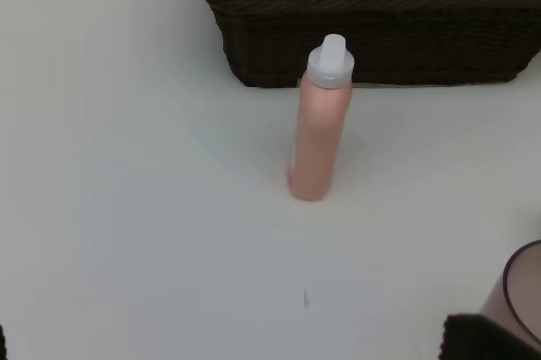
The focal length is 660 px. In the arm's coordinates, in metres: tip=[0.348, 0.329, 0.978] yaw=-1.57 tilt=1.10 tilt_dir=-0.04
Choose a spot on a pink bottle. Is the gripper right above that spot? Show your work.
Pink bottle: at (321, 121)
Spot straight below the gripper: below the image
Offset right in the image ≈ 0.084 m
Offset up in the image ≈ 0.232 m
Image right, in the arm's axes = (cos(yaw), sin(yaw)) = (cos(-1.57), sin(-1.57)) = (0.001, -1.000)
Image up, in the arm's axes = (-sin(yaw), cos(yaw)) = (1.000, 0.001)
Move = offset right × image right + offset up × image up = 0.084 × (0.001, -1.000) + 0.232 × (1.000, 0.001) = (0.232, -0.084) m
Goal = tip + move = (0.348, 0.329) + (0.232, -0.084) = (0.580, 0.245) m
Length of the move = √(0.232² + (-0.084)²) = 0.247 m
Lined up (within 0.02 m)? 0.247 ≥ 0.02, so no
